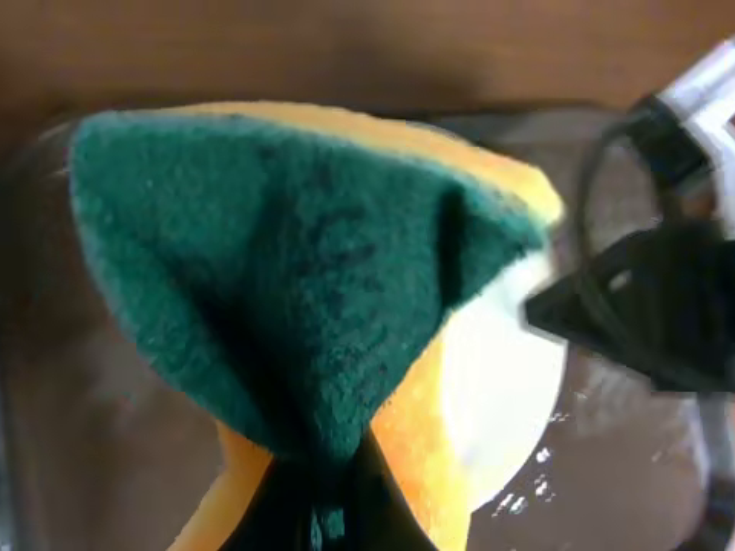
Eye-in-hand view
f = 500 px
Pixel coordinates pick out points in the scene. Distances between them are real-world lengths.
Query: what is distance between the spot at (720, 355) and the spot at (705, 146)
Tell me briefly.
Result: Approximately 3.7 inches.
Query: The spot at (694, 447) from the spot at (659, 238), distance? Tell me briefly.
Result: My estimate is 8.2 inches.
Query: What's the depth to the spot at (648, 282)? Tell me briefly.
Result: I'd say 8.6 inches.
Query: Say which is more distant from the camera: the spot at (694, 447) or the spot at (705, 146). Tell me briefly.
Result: The spot at (694, 447), it's more distant.
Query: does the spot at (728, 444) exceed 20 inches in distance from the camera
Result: No.
